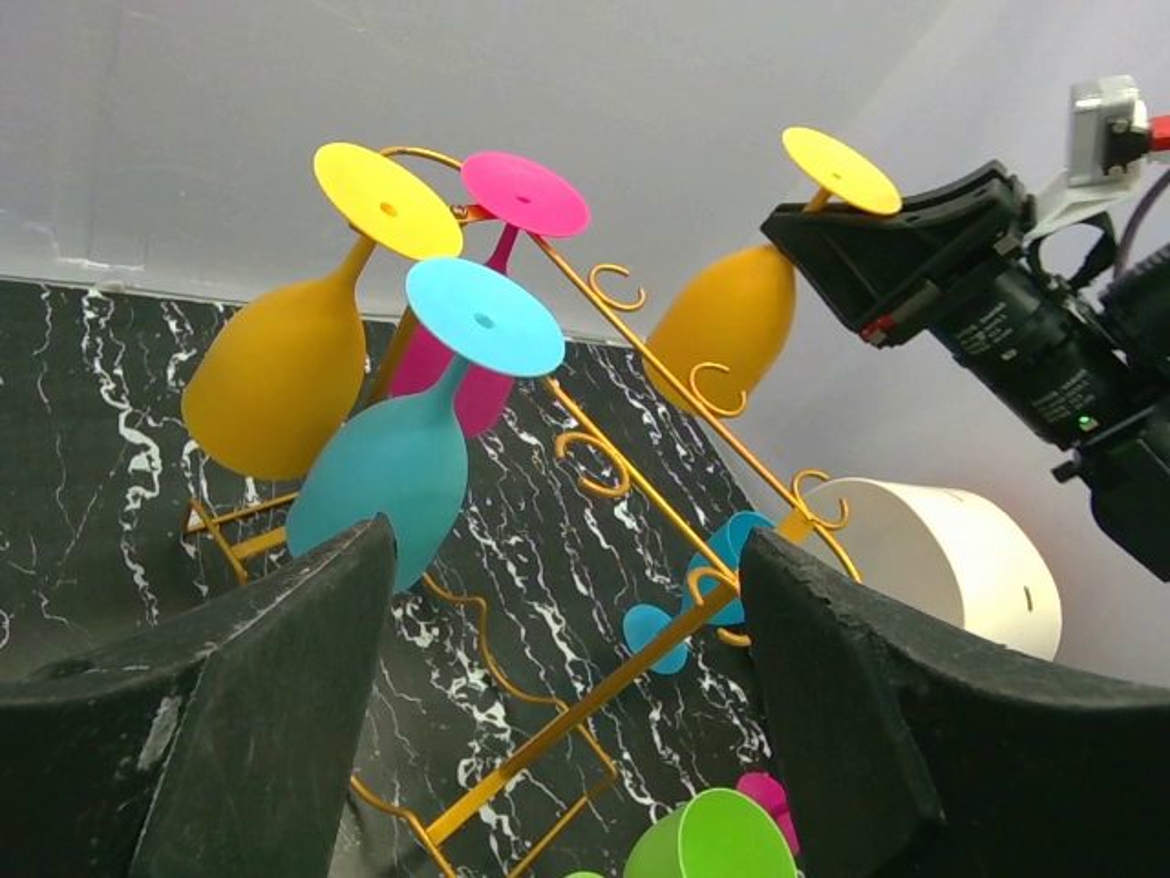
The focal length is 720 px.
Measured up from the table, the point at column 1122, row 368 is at 451 mm.
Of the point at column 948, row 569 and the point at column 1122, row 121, the point at column 948, row 569 is lower.
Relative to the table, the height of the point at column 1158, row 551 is 402 mm.
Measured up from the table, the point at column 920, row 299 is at 418 mm.
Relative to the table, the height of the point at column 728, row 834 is 141 mm.
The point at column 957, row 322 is 421 mm above the table.
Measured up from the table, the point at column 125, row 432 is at 0 mm.
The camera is 501 mm above the table.
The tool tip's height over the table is 399 mm.
